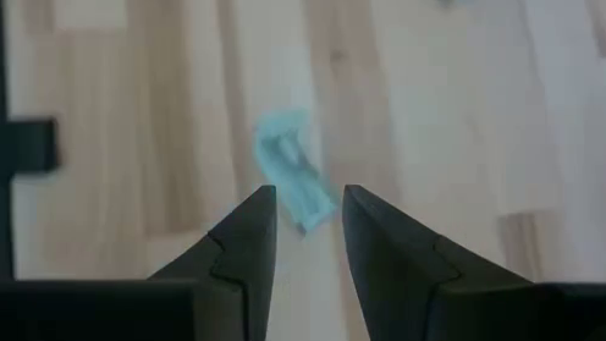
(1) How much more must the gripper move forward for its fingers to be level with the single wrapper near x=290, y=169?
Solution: 72mm
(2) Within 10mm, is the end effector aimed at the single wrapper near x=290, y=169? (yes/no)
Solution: no
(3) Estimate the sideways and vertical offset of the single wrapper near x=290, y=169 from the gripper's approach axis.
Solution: left 3mm, down 26mm
